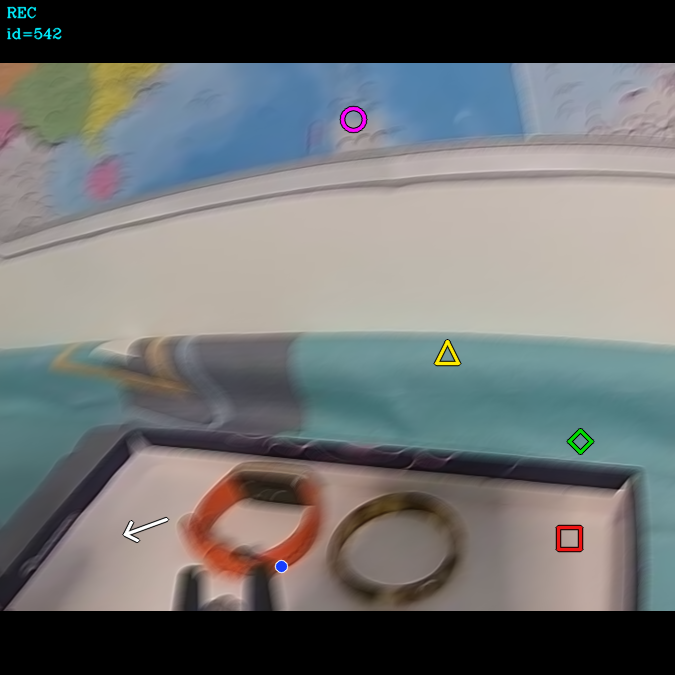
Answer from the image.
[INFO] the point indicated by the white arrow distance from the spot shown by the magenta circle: 26.9 centimeters
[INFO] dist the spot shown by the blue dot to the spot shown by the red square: 14.0 centimeters
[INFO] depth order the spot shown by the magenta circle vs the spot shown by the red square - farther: the spot shown by the magenta circle
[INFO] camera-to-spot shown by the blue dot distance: 25.1 centimeters
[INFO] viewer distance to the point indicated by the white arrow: 29.6 centimeters
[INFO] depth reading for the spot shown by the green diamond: 30.1 centimeters
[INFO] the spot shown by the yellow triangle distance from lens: 32.6 centimeters
